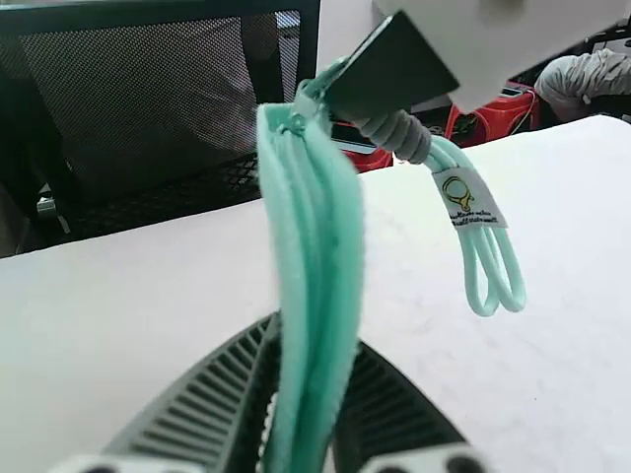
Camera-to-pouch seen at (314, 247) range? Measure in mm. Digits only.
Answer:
112
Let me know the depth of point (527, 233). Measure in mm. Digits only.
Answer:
420
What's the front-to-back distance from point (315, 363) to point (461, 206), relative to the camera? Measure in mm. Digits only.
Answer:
73
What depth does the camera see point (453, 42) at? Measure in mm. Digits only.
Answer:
113
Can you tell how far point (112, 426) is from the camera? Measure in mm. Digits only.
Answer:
278
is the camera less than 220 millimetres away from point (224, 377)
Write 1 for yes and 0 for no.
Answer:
1
